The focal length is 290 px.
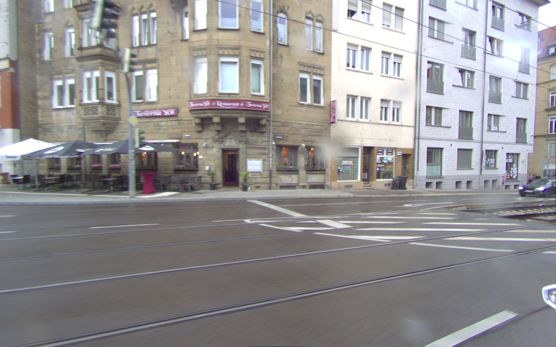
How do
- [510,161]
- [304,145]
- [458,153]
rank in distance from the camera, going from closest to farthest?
1. [304,145]
2. [458,153]
3. [510,161]

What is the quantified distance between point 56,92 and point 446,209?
26.5 m

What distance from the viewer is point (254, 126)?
1767 centimetres

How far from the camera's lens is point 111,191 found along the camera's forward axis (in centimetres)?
1495

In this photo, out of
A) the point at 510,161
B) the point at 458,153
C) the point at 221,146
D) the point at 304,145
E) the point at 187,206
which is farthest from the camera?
the point at 510,161

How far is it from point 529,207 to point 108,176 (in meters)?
22.5

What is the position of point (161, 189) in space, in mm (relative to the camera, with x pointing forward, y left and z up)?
(16077, 6712, -746)

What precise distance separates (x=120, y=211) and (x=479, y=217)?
11.6 meters

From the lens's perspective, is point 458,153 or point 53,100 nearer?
point 53,100

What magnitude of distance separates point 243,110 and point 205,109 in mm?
2218

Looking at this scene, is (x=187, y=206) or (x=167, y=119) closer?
(x=187, y=206)

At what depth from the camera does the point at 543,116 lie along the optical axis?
42.2 metres

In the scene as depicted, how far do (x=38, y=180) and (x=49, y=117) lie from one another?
4.69 meters

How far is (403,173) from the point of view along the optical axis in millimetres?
24135

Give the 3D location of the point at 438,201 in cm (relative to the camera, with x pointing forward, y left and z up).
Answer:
(1436, -799, -126)

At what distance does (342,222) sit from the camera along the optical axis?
26.4 ft

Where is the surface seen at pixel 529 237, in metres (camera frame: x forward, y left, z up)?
(6.88, -6.01, -1.44)

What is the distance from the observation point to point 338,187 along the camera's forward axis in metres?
20.2

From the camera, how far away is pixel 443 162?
25.5 m

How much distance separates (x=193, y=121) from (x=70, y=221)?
11085 mm

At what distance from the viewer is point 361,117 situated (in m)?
21.6

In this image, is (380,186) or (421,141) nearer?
(380,186)

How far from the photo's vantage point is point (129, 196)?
41.5ft
